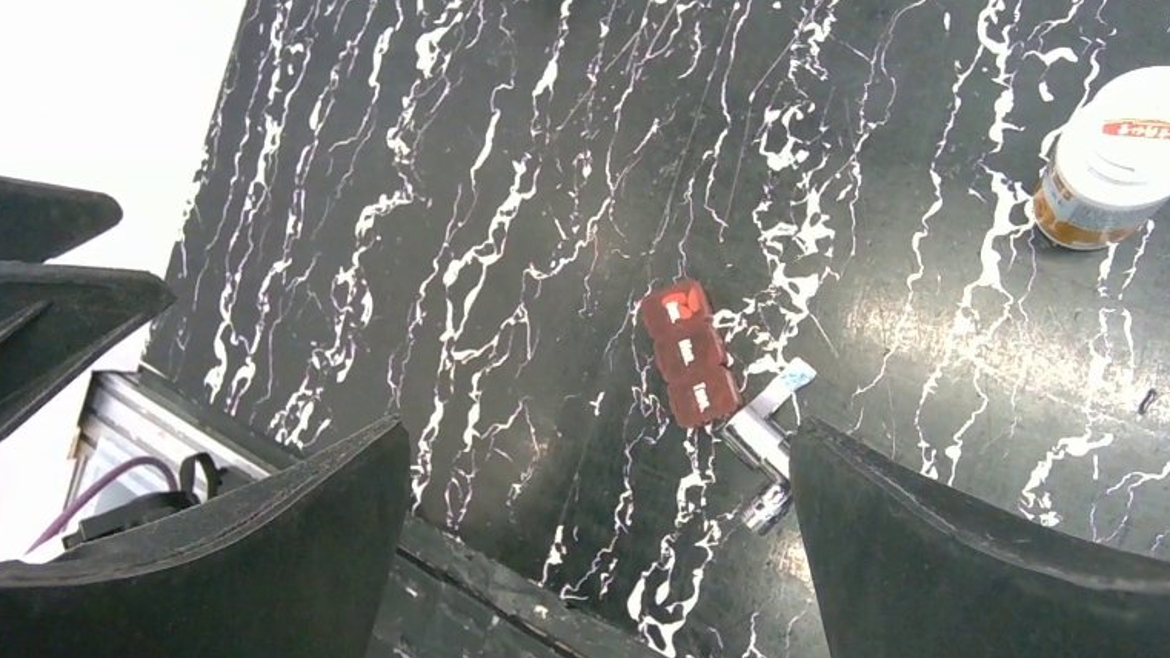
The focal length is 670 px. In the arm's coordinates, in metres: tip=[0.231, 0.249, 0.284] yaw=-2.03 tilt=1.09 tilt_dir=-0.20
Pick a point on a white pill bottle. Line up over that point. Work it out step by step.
White pill bottle: at (1129, 156)
Going straight down, the gripper lands at: (805, 443)
Gap right in the image ~ 0.143 m
Gap up in the image ~ 0.103 m
Image right, in the arm's axes = (cos(yaw), sin(yaw)) = (cos(-2.03), sin(-2.03)) = (-0.443, -0.896)
Image up, in the arm's axes = (-sin(yaw), cos(yaw)) = (0.896, -0.443)
Move = gap right * image right + gap up * image up = 0.143 * (-0.443, -0.896) + 0.103 * (0.896, -0.443) = (0.029, -0.174) m
Goal = tip + move = (0.231, 0.249) + (0.029, -0.174) = (0.260, 0.075) m
Distance to move = sqrt(0.029**2 + (-0.174)**2) = 0.176 m
Lined up before the move (within 0.02 m)? 0.176 >= 0.02, so no
